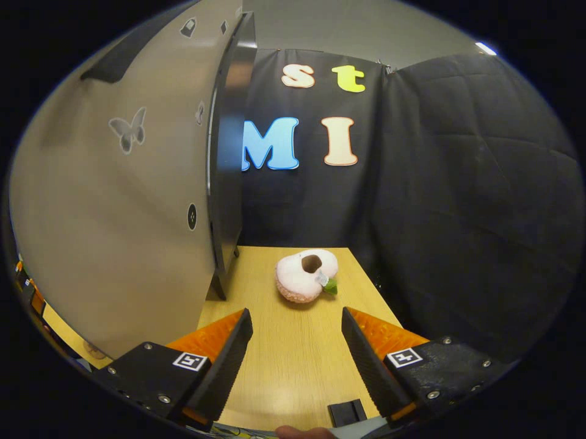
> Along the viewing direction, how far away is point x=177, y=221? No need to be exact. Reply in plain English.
Close to 22 cm.
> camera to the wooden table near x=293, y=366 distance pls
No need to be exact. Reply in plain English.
Roughly 28 cm from the viewpoint.
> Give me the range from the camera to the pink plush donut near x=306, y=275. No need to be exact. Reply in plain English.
The camera is 46 cm from the pink plush donut near x=306, y=275.
